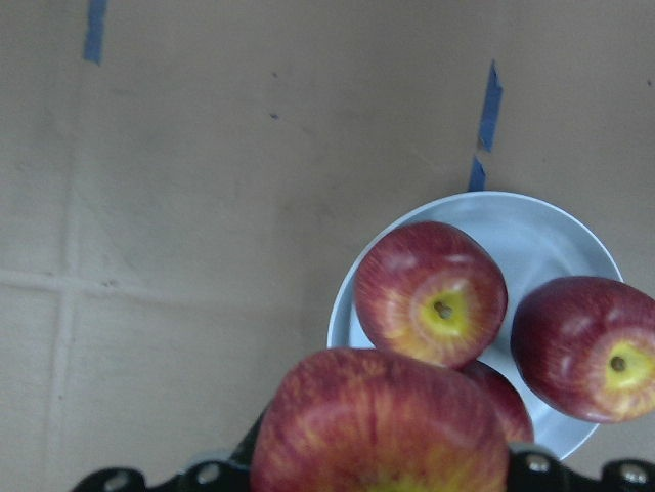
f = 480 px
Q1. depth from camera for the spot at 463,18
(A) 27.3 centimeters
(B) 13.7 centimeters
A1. (A) 27.3 centimeters

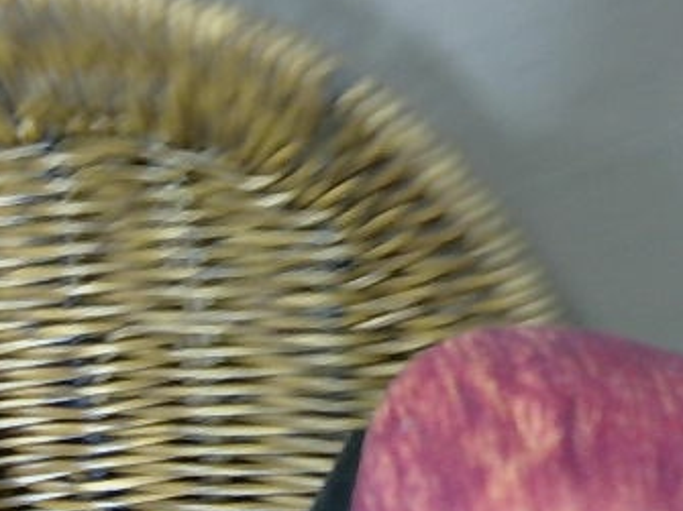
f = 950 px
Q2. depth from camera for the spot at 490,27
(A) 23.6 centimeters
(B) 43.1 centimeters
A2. (A) 23.6 centimeters

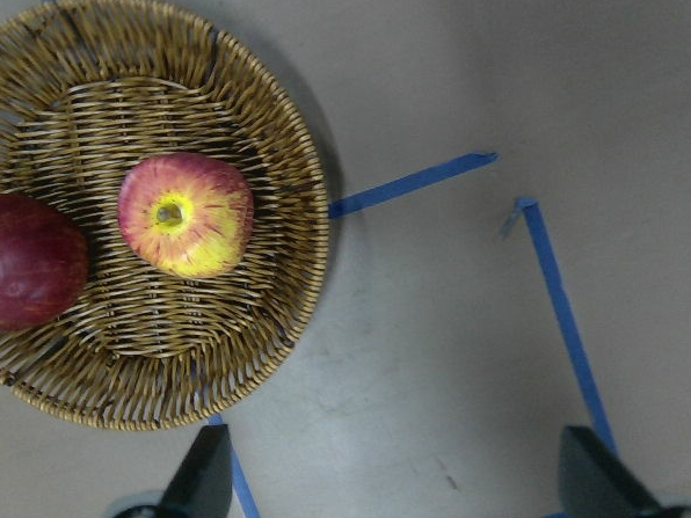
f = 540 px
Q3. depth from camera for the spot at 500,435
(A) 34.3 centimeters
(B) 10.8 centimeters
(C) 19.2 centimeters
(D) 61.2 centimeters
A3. (A) 34.3 centimeters

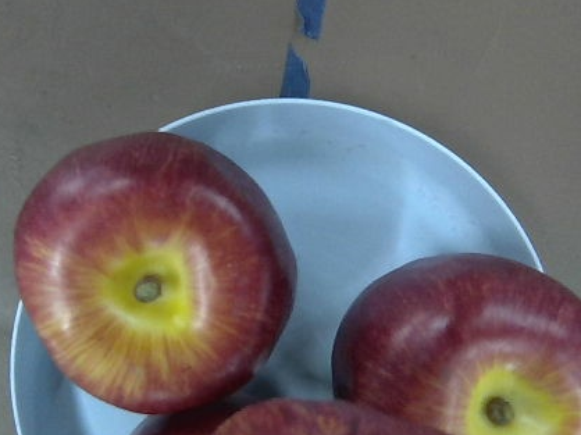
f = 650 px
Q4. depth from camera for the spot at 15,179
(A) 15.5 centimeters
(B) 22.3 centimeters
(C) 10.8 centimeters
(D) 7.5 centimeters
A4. (B) 22.3 centimeters

